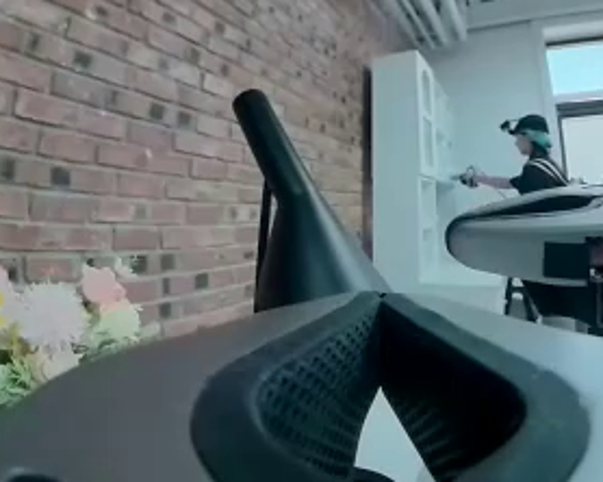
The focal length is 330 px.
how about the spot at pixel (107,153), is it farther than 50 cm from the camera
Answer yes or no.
Yes
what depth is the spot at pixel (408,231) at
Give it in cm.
152.9
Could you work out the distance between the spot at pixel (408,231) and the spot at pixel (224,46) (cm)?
113.3
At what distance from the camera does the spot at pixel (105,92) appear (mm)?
638
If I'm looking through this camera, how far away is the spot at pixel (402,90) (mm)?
1509
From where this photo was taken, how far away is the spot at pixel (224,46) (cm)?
86.6
